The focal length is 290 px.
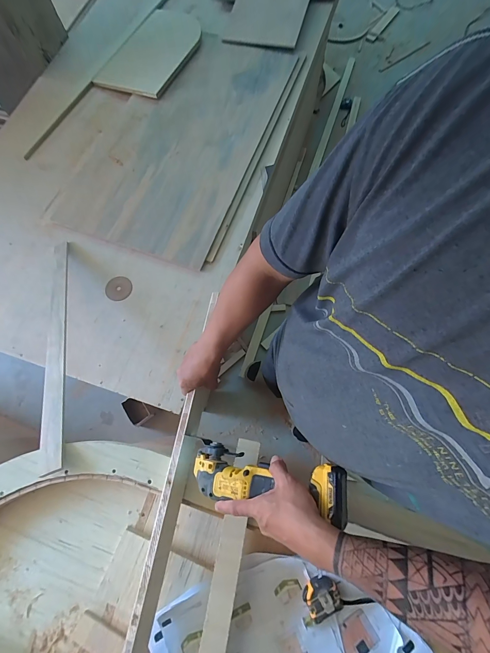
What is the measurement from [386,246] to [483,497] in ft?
0.64

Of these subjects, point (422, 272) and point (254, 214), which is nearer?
point (422, 272)

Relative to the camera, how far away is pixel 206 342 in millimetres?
536

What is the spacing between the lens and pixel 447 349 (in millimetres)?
198

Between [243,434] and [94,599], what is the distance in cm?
81.2

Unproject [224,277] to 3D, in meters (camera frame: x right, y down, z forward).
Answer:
(-0.075, -0.178, 1.044)

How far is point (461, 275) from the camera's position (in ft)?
0.59

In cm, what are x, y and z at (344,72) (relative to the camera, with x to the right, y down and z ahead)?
(72.4, -183.8, 209.6)

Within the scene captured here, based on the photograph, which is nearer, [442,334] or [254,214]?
[442,334]

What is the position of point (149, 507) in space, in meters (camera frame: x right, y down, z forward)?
(-0.210, 0.399, 0.636)

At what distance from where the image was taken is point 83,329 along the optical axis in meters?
0.98

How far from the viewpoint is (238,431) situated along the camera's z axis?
4.405 ft

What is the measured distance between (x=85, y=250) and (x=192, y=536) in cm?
94.3

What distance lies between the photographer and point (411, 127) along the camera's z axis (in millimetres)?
198

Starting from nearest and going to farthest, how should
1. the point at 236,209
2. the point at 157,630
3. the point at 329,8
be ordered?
the point at 157,630 → the point at 236,209 → the point at 329,8

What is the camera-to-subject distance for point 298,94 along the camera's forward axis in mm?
1346

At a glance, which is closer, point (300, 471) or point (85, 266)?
point (85, 266)

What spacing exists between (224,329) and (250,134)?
3.713ft

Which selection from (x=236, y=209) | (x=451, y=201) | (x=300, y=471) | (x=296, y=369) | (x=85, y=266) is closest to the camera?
(x=451, y=201)

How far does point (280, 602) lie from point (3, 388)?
4.910 feet

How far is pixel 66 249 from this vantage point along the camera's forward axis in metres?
1.00

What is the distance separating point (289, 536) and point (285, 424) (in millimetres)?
991

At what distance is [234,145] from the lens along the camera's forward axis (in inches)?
48.68
